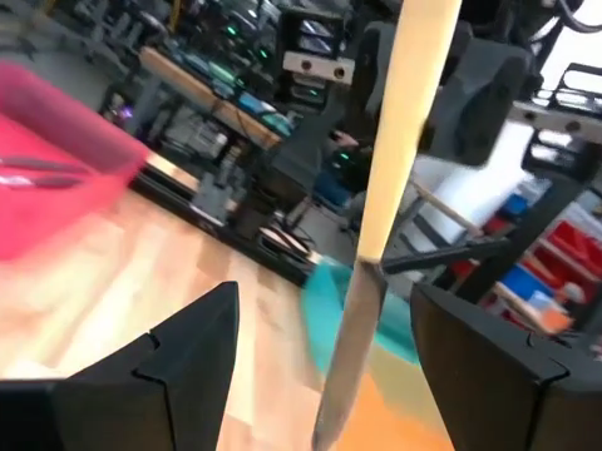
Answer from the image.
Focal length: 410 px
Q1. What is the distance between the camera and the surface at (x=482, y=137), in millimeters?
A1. The depth of the surface at (x=482, y=137) is 200 mm.

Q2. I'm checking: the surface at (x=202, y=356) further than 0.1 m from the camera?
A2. no

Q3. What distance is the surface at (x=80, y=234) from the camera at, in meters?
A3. Along the camera's viewing axis, the surface at (x=80, y=234) is 0.390 m out.

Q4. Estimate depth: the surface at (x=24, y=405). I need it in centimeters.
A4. The distance between the lens and the surface at (x=24, y=405) is 3.5 cm.

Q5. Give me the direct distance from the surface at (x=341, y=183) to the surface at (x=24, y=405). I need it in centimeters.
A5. The segment joining the surface at (x=341, y=183) and the surface at (x=24, y=405) has a length of 240.7 cm.

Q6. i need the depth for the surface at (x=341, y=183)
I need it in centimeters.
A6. In camera coordinates, the surface at (x=341, y=183) has a depth of 241.3 cm.

